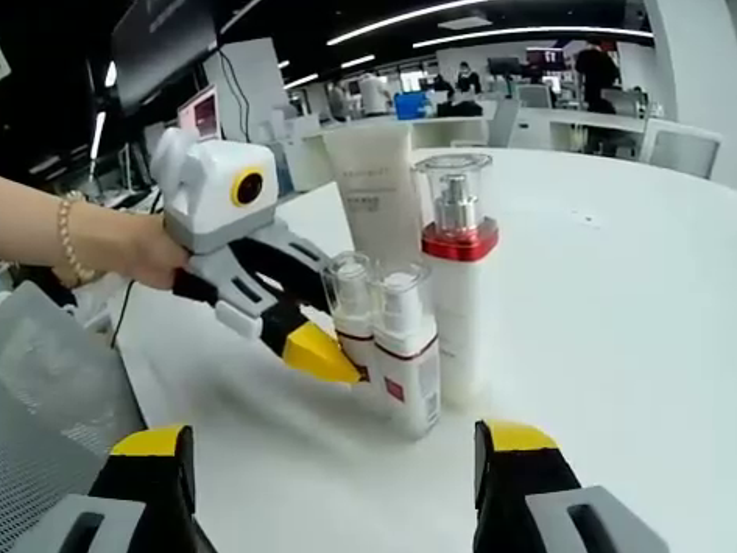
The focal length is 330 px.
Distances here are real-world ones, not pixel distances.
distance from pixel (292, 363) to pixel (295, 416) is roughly 7.6 centimeters
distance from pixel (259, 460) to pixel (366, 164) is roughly 21.7 centimeters
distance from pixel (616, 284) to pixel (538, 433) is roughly 31.9 centimeters
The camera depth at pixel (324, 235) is 57.8 centimeters.
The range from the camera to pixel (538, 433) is 8.1 centimeters.
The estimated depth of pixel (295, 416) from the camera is 24.1 centimeters.
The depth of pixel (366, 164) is 19.0 centimeters.
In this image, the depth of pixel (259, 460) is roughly 20.6 centimeters.
